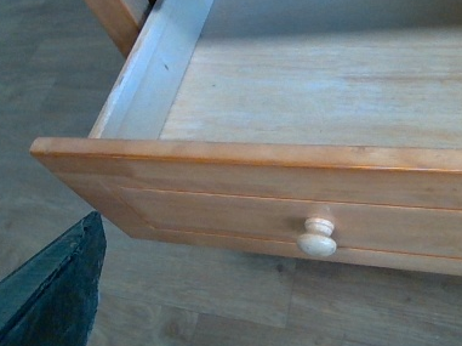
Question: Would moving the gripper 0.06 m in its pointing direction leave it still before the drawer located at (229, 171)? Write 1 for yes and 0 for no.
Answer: 1

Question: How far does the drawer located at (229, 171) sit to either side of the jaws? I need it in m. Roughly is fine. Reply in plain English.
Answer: The left-right offset of the drawer located at (229, 171) with respect to the end effector is 0.02 m to the left.

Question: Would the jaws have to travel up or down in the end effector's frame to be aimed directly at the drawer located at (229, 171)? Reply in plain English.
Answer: In the gripper's own frame, the vertical direction toward the drawer located at (229, 171) is down.

